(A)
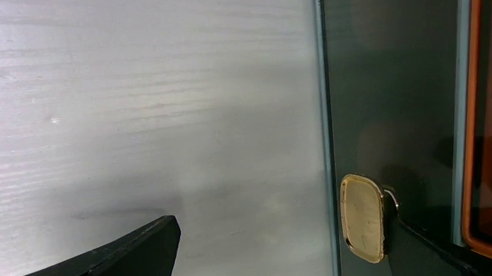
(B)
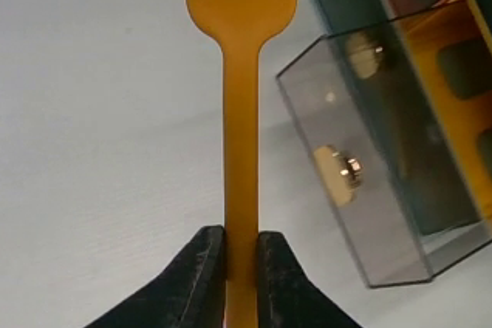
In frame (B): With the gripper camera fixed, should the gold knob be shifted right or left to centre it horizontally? left
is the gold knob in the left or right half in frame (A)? right
